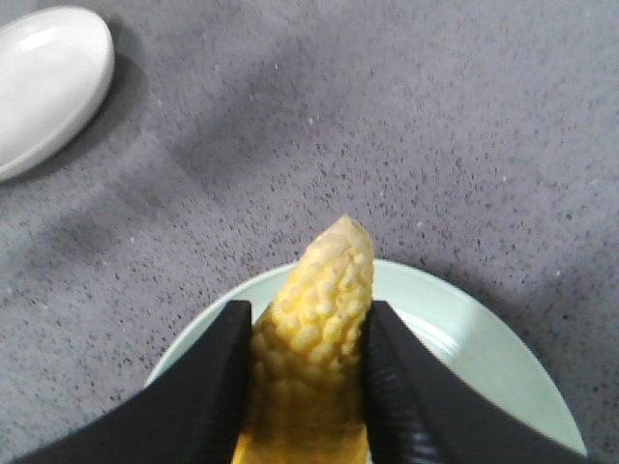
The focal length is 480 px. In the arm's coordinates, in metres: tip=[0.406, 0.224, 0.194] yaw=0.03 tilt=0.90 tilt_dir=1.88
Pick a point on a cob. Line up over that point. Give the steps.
Cob: at (304, 413)
Where the gripper would land: (392, 401)
Gap right in the image ≈ 0.004 m
Gap up in the image ≈ -0.019 m
Image right, in the arm's axes = (cos(yaw), sin(yaw)) = (cos(0.03), sin(0.03)) = (1.000, 0.030)
Image up, in the arm's axes = (-sin(yaw), cos(yaw)) = (-0.030, 1.000)
Move = gap right * image right + gap up * image up = 0.004 * (1.000, 0.030) + (-0.019) * (-0.030, 1.000) = (0.005, -0.019) m
Target = tip + move = (0.406, 0.224) + (0.005, -0.019) = (0.411, 0.205) m
Distance to move = sqrt(0.005^2 + (-0.019)^2) = 0.01965 m
Lined up before the move (within 0.02 m)? 0.01965 < 0.02, so yes
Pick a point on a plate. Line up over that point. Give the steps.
Plate: at (465, 335)
Where the gripper would land: (392, 401)
Gap right in the image ≈ 0.038 m
Gap up in the image ≈ 0.025 m
Image right, in the arm's axes = (cos(yaw), sin(yaw)) = (cos(0.03), sin(0.03)) = (1.000, 0.030)
Image up, in the arm's axes = (-sin(yaw), cos(yaw)) = (-0.030, 1.000)
Move = gap right * image right + gap up * image up = 0.038 * (1.000, 0.030) + 0.025 * (-0.030, 1.000) = (0.037, 0.026) m
Target = tip + move = (0.406, 0.224) + (0.037, 0.026) = (0.443, 0.250) m
Distance to move = sqrt(0.037^2 + 0.026^2) = 0.045 m
Lined up before the move (within 0.02 m)? 0.045 >= 0.02, so no
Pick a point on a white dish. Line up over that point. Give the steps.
White dish: at (56, 50)
Where the gripper would land: (392, 401)
Gap right in the image ≈ -0.283 m
Gap up in the image ≈ 0.313 m
Image right, in the arm's axes = (cos(yaw), sin(yaw)) = (cos(0.03), sin(0.03)) = (1.000, 0.030)
Image up, in the arm's axes = (-sin(yaw), cos(yaw)) = (-0.030, 1.000)
Move = gap right * image right + gap up * image up = -0.283 * (1.000, 0.030) + 0.313 * (-0.030, 1.000) = (-0.292, 0.305) m
Target = tip + move = (0.406, 0.224) + (-0.292, 0.305) = (0.114, 0.529) m
Distance to move = sqrt((-0.292)^2 + 0.305^2) = 0.422 m
Lined up before the move (within 0.02 m)? 0.422 >= 0.02, so no
